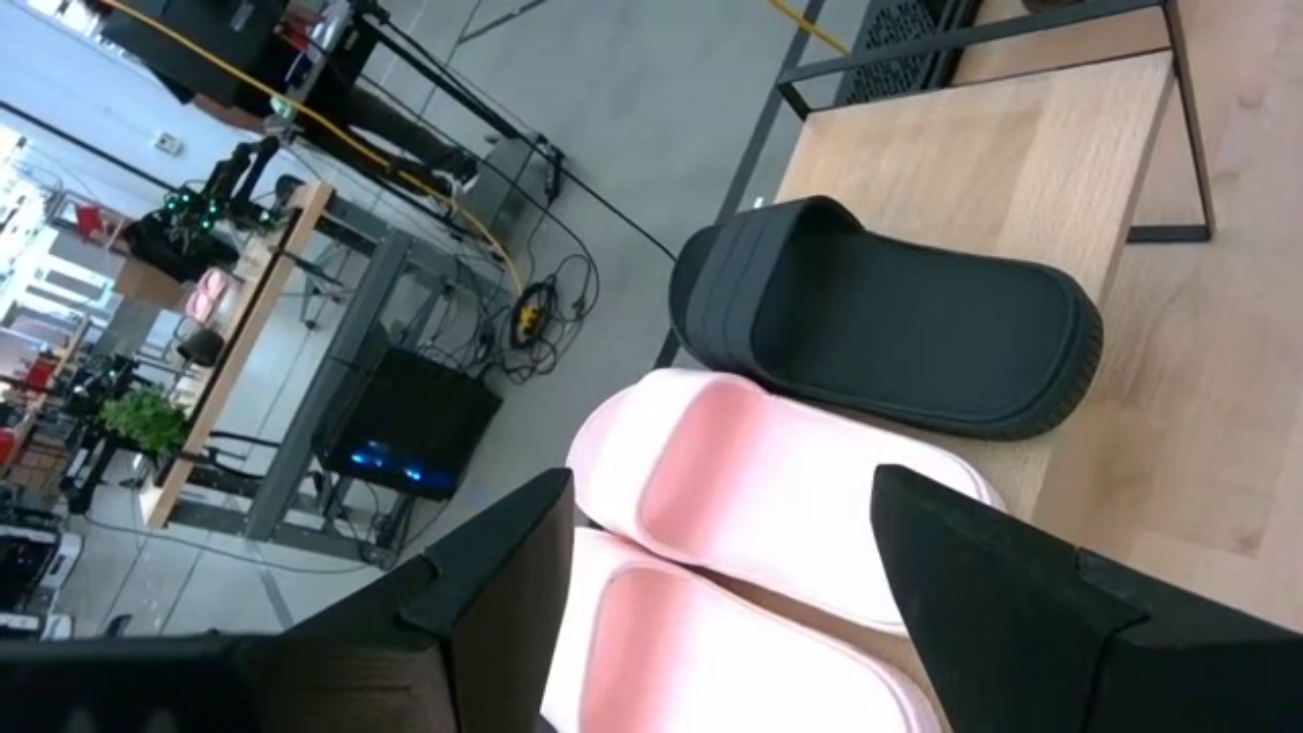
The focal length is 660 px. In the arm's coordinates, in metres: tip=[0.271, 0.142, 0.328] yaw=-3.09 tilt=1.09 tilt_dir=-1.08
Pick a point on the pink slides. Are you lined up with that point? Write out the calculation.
Pink slides: pixel (756, 489)
Spot straight below the gripper: (1006, 645)
Offset right in the picture ≈ -0.088 m
Offset up in the picture ≈ 0.080 m
Picture right, in the arm's axes = (cos(yaw), sin(yaw)) = (cos(-3.09), sin(-3.09)) = (-0.999, -0.052)
Picture up, in the arm's axes = (-sin(yaw), cos(yaw)) = (0.052, -0.999)
Move = offset right × picture right + offset up × picture up = -0.088 × (-0.999, -0.052) + 0.080 × (0.052, -0.999) = (0.092, -0.075) m
Target = tip + move = (0.271, 0.142) + (0.092, -0.075) = (0.363, 0.067) m
Distance to move = √(0.092² + (-0.075)²) = 0.119 m
Lined up (within 0.02 m)? 0.119 ≥ 0.02, so no
